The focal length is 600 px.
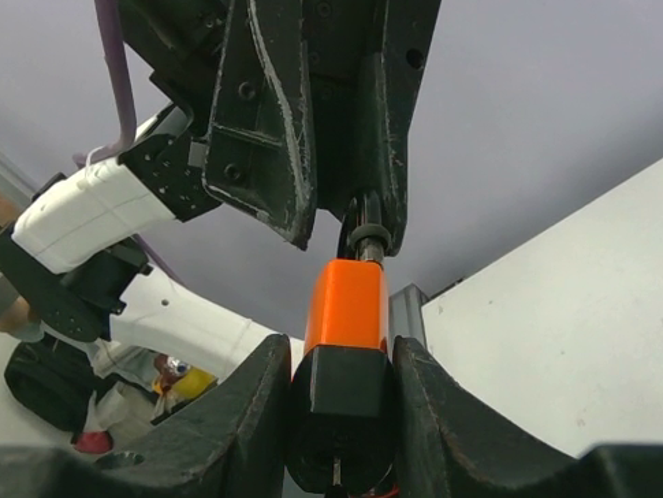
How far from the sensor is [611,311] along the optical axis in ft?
1.87

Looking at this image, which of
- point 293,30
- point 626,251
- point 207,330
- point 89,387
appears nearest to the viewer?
point 293,30

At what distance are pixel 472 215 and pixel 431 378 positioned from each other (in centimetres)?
69.3

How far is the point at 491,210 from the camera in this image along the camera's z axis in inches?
30.36

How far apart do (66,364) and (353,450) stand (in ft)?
8.89

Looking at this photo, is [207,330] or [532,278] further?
[532,278]

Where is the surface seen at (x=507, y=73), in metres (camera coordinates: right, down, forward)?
(0.202, -0.200, 0.680)

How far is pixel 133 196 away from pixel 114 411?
2344 mm

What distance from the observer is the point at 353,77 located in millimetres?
224

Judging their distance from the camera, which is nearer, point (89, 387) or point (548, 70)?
point (548, 70)

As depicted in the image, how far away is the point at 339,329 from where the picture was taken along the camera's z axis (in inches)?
5.04

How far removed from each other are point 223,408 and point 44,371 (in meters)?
2.69

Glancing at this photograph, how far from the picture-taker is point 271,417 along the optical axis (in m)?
0.10

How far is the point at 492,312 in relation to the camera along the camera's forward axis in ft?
2.26

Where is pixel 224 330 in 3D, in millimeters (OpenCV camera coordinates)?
(-96, 75, 542)

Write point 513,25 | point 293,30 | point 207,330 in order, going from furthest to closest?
point 513,25
point 207,330
point 293,30

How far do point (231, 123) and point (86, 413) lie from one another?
266.1cm

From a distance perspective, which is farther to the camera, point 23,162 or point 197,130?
point 23,162

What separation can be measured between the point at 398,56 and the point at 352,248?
7.8cm

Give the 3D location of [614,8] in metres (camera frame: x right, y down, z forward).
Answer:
(0.308, -0.260, 0.641)

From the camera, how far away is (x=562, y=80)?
68.3 cm

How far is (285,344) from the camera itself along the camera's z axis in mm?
135

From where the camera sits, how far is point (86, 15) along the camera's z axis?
64.8 cm
